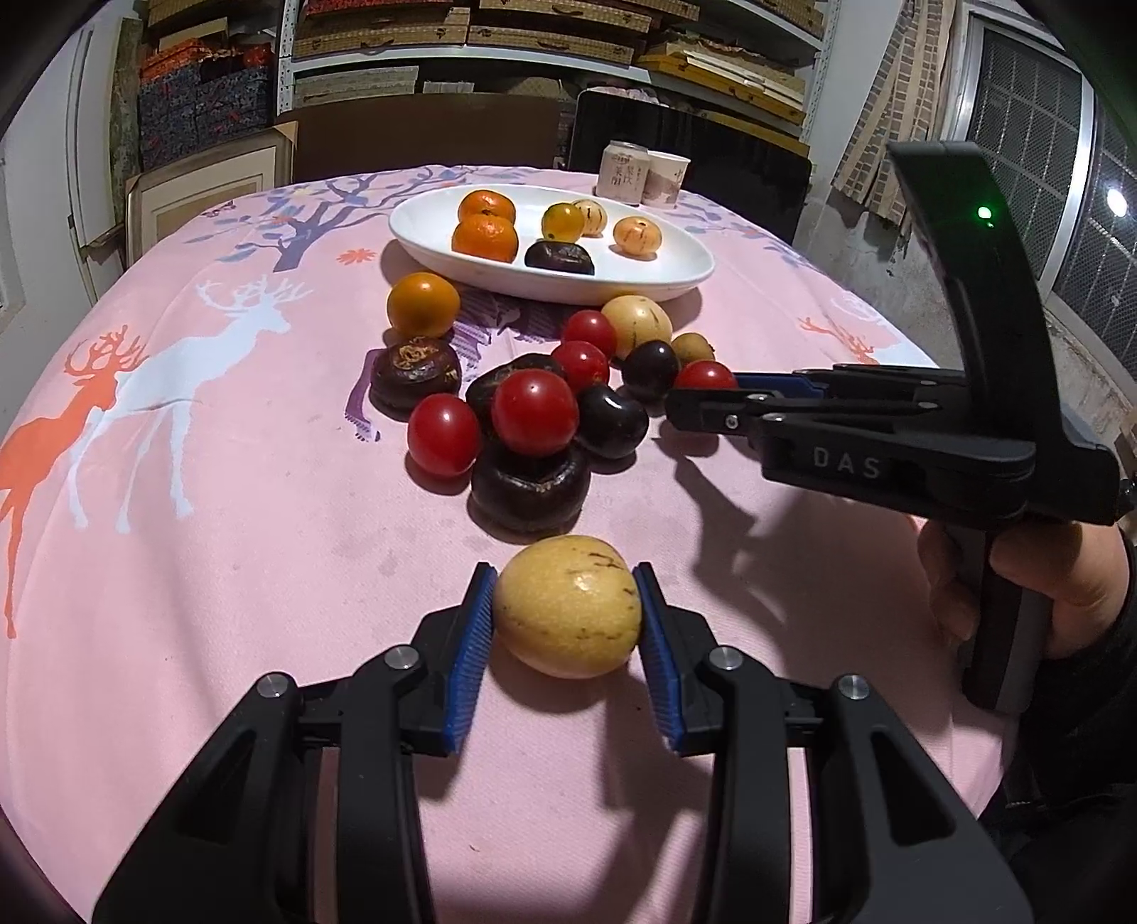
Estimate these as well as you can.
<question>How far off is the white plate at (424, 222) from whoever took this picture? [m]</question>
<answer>0.311</answer>
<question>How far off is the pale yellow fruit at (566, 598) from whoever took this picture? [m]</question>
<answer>0.097</answer>
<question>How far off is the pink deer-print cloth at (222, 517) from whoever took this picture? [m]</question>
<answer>0.125</answer>
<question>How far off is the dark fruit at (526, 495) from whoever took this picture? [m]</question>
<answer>0.141</answer>
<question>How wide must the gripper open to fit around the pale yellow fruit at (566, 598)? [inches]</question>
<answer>1.4</answer>
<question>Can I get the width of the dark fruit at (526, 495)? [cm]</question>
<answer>2.5</answer>
